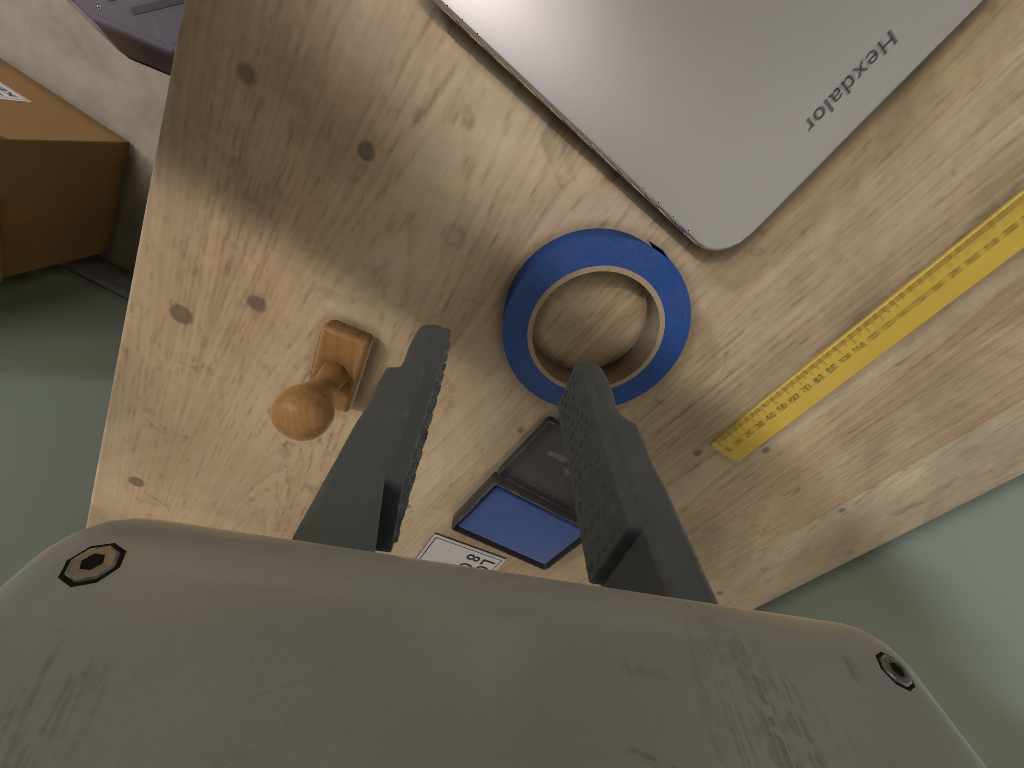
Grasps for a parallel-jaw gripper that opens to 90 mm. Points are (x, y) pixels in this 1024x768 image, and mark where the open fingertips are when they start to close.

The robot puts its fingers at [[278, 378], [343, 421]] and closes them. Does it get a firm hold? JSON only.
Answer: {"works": true}

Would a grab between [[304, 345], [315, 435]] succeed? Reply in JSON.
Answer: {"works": true}

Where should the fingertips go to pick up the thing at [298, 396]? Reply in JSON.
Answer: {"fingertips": [[270, 379], [360, 413]]}

